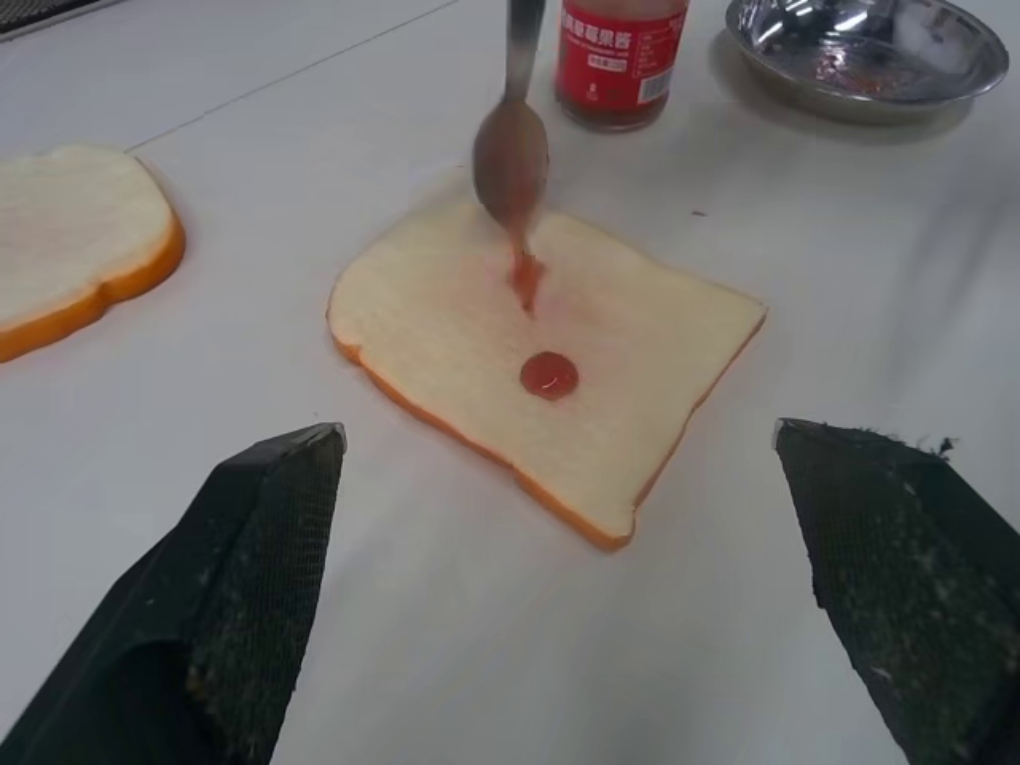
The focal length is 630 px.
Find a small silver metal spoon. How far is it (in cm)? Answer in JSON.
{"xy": [512, 152], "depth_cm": 20.9}
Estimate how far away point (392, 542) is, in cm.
18.2
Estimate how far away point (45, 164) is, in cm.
26.7
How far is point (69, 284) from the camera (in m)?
0.225
